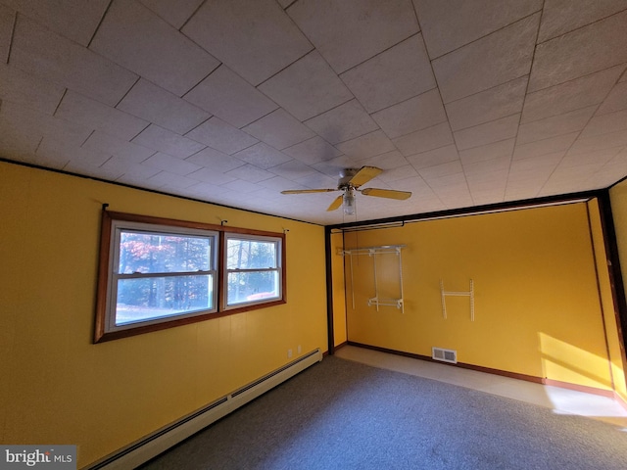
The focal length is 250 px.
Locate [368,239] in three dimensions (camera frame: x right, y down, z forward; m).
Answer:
(1.15, 0.09, 5.18)

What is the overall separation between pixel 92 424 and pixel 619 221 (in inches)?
222

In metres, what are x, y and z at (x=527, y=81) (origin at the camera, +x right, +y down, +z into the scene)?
(0.99, -0.71, 1.14)

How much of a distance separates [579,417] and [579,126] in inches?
129

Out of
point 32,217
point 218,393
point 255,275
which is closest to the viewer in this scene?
point 32,217

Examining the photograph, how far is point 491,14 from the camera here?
826 mm

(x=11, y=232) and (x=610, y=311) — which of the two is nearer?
(x=11, y=232)

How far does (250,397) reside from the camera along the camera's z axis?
10.6ft

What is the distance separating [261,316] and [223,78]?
10.4 feet

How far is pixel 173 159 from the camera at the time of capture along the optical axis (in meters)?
1.87

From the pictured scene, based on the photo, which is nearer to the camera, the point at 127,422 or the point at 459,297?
the point at 127,422

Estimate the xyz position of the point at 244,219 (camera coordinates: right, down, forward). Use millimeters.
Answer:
(-989, -218, 3559)

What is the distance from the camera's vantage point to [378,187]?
2.62 m

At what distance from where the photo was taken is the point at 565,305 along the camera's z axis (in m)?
3.43

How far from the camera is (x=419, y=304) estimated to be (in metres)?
4.51

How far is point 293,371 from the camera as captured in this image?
388 cm

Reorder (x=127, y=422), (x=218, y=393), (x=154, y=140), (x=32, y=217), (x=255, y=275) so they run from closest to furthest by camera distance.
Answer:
(x=154, y=140) → (x=32, y=217) → (x=127, y=422) → (x=218, y=393) → (x=255, y=275)

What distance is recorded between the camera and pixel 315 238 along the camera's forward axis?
16.2ft

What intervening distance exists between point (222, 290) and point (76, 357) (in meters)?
1.39

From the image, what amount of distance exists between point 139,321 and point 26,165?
157 cm

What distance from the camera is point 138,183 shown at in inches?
94.1

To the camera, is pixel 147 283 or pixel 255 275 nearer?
pixel 147 283

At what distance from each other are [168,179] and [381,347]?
4.63 m
